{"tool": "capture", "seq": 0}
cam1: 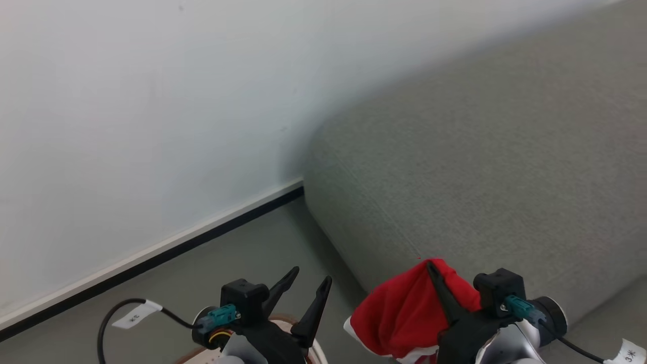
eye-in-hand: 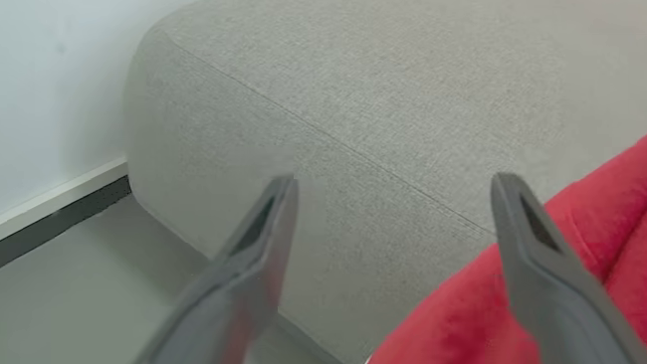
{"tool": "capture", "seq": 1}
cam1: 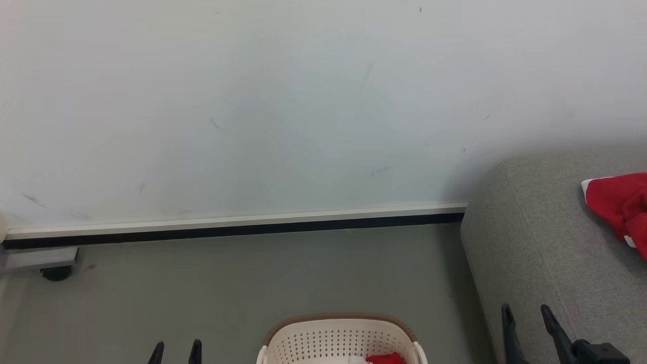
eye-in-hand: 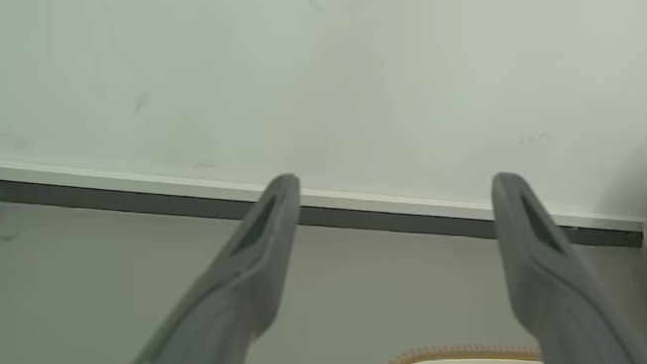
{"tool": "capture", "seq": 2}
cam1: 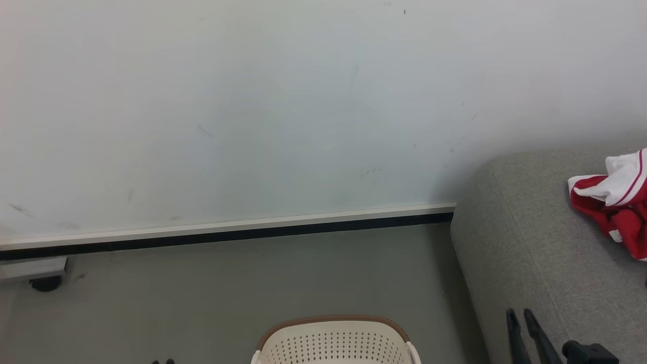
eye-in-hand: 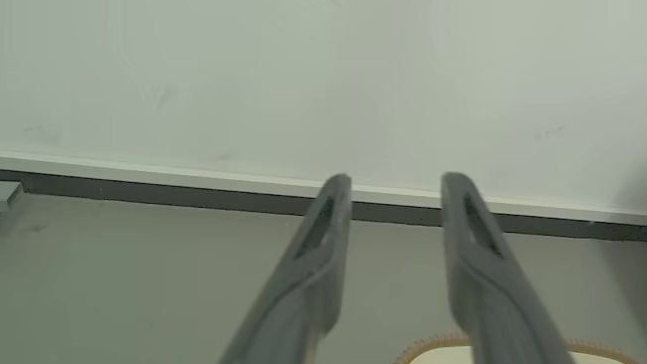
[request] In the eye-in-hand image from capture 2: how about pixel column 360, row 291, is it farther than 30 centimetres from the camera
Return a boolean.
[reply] True
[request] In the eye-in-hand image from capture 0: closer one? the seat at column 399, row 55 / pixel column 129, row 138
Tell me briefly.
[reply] The seat at column 399, row 55 is closest.
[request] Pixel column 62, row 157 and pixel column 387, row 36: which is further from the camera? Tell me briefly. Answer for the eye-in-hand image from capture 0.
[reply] Looks like pixel column 62, row 157.
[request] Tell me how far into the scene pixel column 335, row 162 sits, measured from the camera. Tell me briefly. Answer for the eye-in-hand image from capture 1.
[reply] 73.6 centimetres or so.
